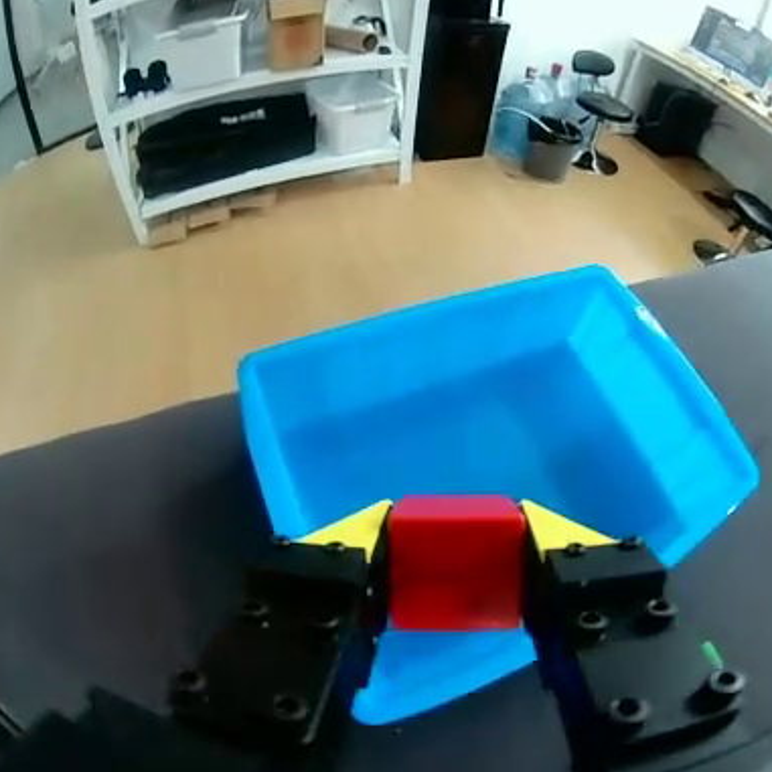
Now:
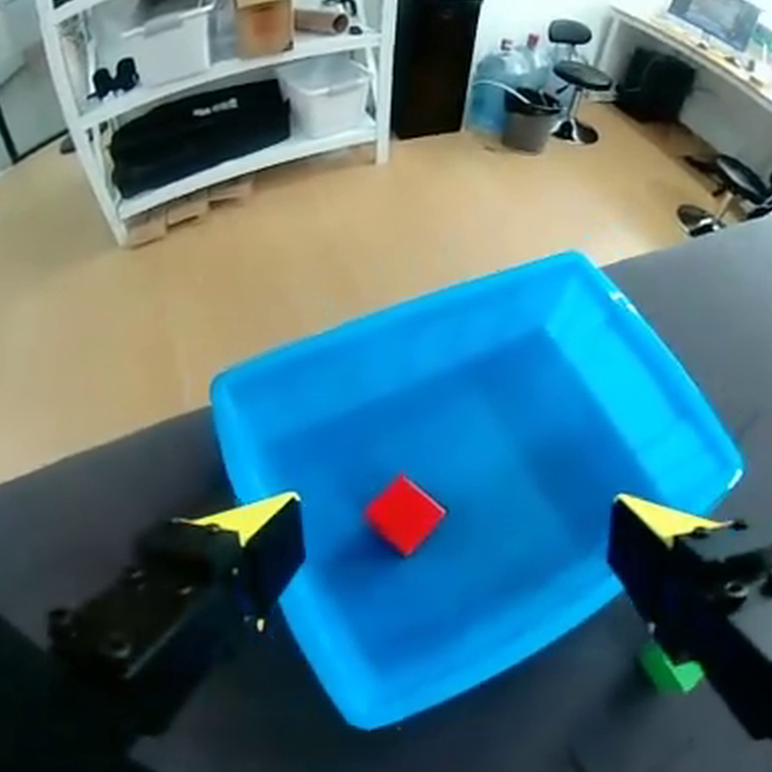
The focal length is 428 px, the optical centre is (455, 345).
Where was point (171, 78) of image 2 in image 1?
[201, 83]
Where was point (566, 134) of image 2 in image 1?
[586, 164]
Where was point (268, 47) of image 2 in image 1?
[298, 61]
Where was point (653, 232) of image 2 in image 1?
[669, 264]
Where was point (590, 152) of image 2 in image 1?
[610, 184]
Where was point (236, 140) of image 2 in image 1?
[261, 151]
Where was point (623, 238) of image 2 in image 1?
[640, 268]
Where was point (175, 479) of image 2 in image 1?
[188, 463]
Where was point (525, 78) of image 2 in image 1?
[549, 107]
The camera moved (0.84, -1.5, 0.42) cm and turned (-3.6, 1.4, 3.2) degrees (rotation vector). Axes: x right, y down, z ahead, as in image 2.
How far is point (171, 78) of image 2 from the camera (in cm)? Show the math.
In image 1: (201, 83)
Lens distortion: too large to triangulate
Depth by eye ≈ 88.2 cm
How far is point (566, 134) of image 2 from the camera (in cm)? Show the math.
In image 1: (586, 164)
Lens distortion: too large to triangulate
Depth by eye ≈ 196.2 cm
